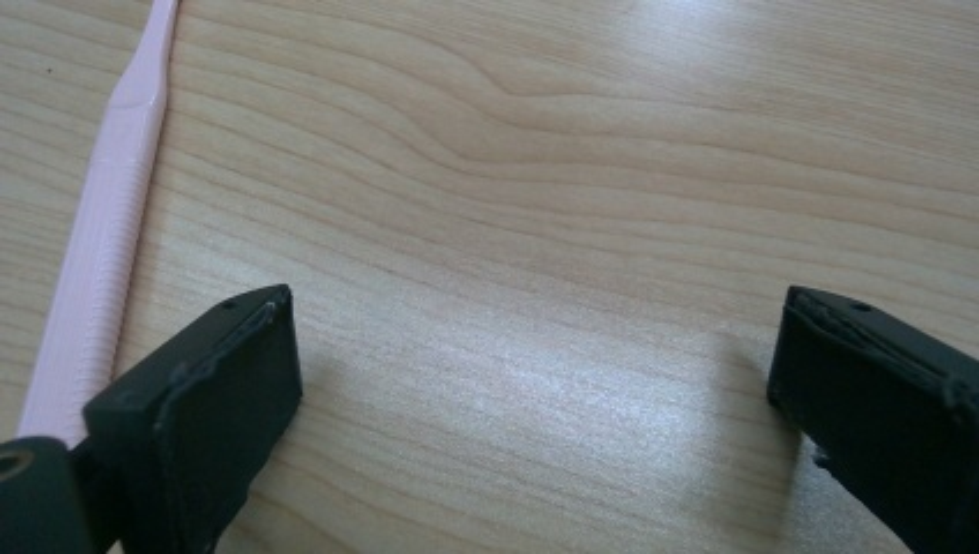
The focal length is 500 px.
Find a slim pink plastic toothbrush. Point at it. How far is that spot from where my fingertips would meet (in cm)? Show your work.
Where the fingertips would meet: at (527, 315), depth ≈ 11.2 cm
Slim pink plastic toothbrush: at (72, 370), depth ≈ 9.5 cm
Forward = object depth − fingertip depth = 9.5 − 11.2 = -1.7 cm
Right of the fingertips ≈ -8.9 cm
Down from the fingertips ≈ 0.9 cm
Total distance = √(forward² + right² + down²) = √((-1.7)² + (-8.9)² + 0.9²) = 9.1 cm
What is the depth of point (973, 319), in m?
0.104
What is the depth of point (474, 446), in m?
0.094
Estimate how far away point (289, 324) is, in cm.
8.4
